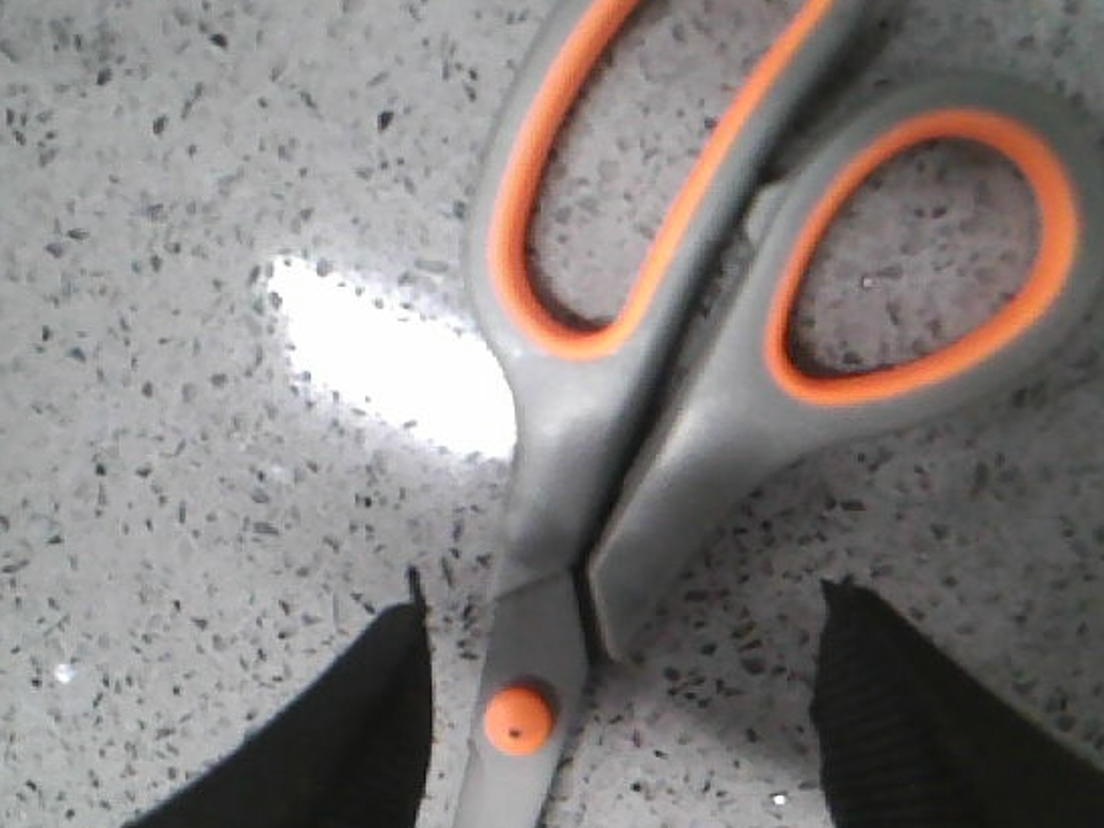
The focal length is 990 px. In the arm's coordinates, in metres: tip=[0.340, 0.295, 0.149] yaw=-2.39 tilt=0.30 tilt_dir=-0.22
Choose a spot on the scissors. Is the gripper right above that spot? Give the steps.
Scissors: pixel (566, 524)
Going straight down, the gripper lands at: (659, 617)
Gap right in the image ~ -0.012 m
Gap up in the image ~ 0.013 m
Image right, in the arm's axes = (cos(yaw), sin(yaw)) = (cos(-2.39), sin(-2.39)) = (-0.731, -0.683)
Image up, in the arm's axes = (-sin(yaw), cos(yaw)) = (0.683, -0.731)
Move = gap right * image right + gap up * image up = -0.012 * (-0.731, -0.683) + 0.013 * (0.683, -0.731) = (0.018, -0.001) m
Goal = tip + move = (0.340, 0.295) + (0.018, -0.001) = (0.358, 0.294) m
Length of the move = sqrt(0.018**2 + (-0.001)**2) = 0.018 m
Lined up (within 0.02 m)? 0.018 < 0.02, so yes
